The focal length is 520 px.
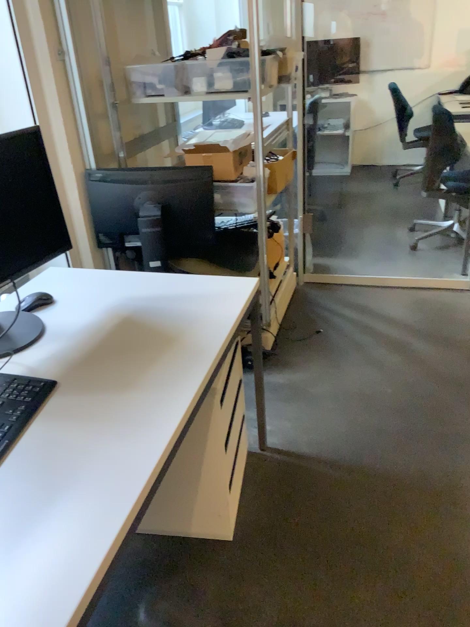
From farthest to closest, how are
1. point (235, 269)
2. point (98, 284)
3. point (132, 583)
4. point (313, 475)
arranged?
point (235, 269) → point (313, 475) → point (98, 284) → point (132, 583)

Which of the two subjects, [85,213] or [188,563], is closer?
[188,563]

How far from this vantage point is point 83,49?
2.30 meters

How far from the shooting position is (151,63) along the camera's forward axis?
8.60ft

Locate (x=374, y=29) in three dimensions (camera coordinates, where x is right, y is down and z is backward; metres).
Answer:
(0.71, -1.40, -2.65)

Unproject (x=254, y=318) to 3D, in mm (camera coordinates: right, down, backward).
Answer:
(107, 61, -2721)

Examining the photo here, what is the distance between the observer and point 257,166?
237 cm

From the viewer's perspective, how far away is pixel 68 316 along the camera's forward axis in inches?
61.7

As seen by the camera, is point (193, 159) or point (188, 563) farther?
point (193, 159)

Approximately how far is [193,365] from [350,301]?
6.52 ft

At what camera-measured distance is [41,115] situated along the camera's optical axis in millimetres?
2123

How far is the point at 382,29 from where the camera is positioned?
8.65 feet

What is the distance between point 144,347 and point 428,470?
45.9 inches

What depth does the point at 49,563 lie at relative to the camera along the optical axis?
0.82m

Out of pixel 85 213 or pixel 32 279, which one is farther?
pixel 85 213

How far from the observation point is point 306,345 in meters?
2.72

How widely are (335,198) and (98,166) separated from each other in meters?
2.88

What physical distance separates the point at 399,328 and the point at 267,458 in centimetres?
119

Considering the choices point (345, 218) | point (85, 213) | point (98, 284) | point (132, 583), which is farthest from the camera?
point (345, 218)

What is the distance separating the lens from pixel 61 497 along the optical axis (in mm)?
937

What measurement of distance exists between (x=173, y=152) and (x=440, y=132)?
183cm

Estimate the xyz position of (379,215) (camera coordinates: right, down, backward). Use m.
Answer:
(1.23, -0.77, -4.43)

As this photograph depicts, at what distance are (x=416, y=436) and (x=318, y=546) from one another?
65 cm
